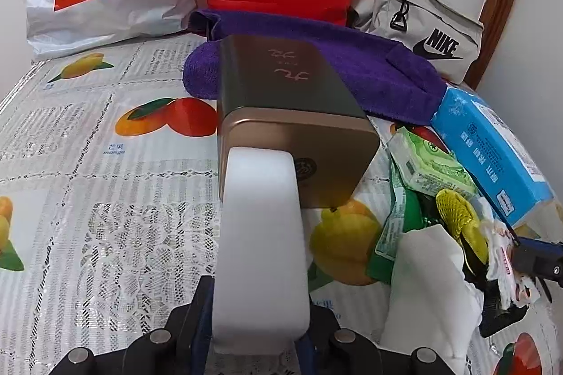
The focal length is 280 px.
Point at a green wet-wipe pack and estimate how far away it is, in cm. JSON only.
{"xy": [406, 217], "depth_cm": 16.1}
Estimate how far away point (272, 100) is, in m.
0.123
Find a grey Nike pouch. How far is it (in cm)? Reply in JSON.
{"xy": [396, 9], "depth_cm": 33.2}
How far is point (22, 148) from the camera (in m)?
0.168
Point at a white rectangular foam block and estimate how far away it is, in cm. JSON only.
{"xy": [261, 304], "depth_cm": 7.8}
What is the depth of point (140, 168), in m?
0.169
